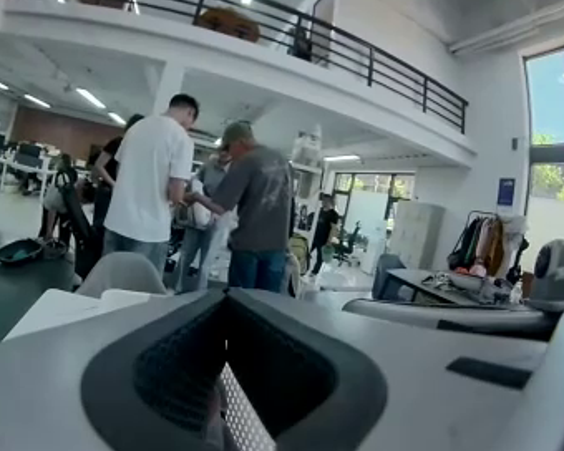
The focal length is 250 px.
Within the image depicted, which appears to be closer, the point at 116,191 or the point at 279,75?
the point at 116,191

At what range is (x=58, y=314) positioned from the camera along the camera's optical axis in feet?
1.723

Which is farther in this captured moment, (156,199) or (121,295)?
(156,199)

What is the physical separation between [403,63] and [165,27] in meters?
3.896

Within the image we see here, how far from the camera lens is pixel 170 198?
1214 mm

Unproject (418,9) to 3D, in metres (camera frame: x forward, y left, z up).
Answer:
(3.651, -2.972, 3.965)

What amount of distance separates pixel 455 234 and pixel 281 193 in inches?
183.53

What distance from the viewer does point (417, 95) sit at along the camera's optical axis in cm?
396.5

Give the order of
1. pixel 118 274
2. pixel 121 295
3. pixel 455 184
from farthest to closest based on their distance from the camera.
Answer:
pixel 455 184 → pixel 118 274 → pixel 121 295

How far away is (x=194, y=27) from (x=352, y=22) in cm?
279.1

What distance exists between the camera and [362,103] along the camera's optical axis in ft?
10.809

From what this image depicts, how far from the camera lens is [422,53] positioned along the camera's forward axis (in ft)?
13.105

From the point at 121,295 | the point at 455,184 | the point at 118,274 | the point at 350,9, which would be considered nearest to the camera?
the point at 121,295

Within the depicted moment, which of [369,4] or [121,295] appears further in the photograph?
[369,4]

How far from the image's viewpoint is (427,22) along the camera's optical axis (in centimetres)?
387.0

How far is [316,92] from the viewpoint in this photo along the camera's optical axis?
2.970m

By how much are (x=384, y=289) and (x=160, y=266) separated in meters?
1.918

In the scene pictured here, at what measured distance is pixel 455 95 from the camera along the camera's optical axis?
13.880 feet

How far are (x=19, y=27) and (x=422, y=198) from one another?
769.9cm

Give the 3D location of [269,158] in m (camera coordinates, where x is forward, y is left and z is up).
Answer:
(1.508, 0.069, 0.409)

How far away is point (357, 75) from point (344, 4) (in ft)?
4.666

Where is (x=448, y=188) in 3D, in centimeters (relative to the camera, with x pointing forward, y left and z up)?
(496.9, -349.4, 62.0)

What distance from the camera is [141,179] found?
3.676ft
